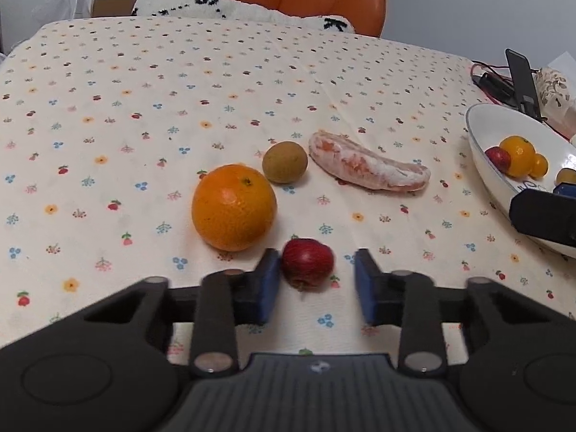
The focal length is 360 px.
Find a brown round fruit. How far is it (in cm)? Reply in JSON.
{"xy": [285, 161], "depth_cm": 21.2}
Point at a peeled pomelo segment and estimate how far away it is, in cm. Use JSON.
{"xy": [368, 169], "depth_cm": 22.7}
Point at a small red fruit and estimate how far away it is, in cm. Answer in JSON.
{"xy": [308, 260], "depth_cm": 15.5}
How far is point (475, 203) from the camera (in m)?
0.262
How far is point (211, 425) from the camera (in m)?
0.043
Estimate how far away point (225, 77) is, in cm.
31.3
